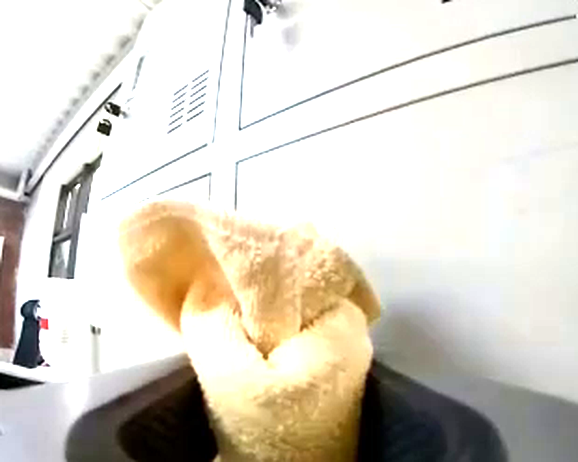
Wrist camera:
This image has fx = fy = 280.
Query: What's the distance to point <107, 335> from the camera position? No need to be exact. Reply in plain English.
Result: 30 cm or so.
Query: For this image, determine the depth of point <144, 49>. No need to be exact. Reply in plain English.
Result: Somewhere near 41 cm.
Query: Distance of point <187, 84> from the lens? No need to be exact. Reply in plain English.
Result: Roughly 29 cm.
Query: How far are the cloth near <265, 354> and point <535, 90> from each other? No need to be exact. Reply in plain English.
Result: Looks like 17 cm.
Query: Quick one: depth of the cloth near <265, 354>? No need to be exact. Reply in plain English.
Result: That's 7 cm.
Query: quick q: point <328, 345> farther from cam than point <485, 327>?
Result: No
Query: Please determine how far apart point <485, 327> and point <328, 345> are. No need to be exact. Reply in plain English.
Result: Approximately 9 cm.
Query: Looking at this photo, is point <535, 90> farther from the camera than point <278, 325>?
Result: Yes
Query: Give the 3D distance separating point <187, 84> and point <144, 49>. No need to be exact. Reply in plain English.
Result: It comes to 25 cm.
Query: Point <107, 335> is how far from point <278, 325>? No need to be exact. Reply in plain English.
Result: I get 33 cm.
